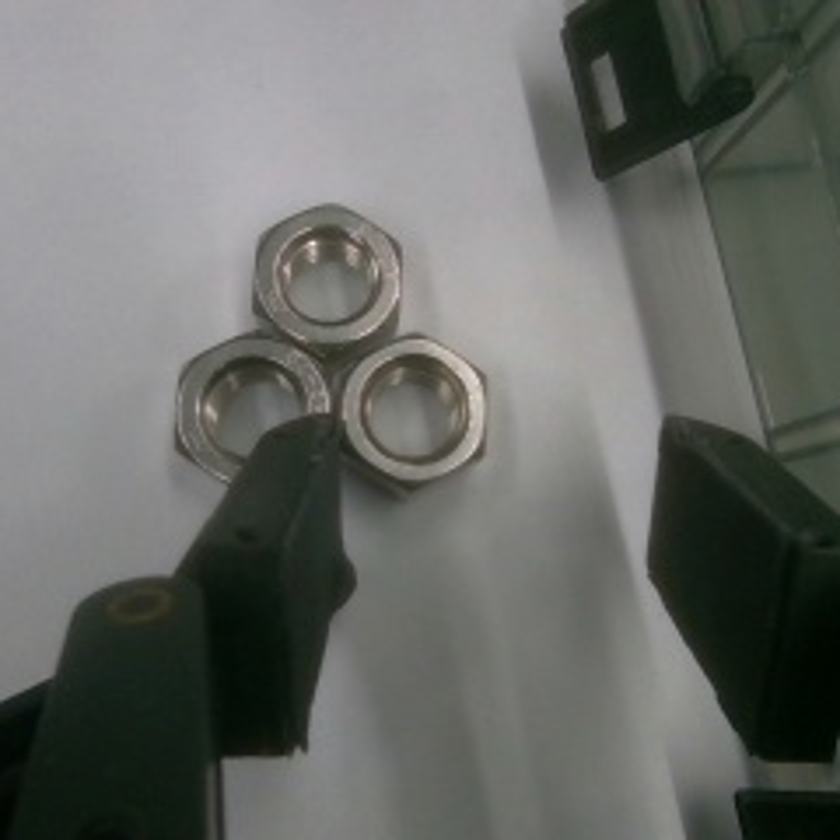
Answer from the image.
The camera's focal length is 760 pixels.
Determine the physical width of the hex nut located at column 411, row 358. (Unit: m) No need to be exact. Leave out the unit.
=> 0.02
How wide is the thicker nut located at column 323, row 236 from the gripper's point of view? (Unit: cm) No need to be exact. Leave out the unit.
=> 2
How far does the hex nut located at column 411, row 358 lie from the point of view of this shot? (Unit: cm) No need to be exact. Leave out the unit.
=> 11
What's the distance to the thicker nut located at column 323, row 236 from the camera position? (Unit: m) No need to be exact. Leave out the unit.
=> 0.11
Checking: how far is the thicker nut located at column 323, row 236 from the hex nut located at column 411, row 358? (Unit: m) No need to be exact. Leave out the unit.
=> 0.02
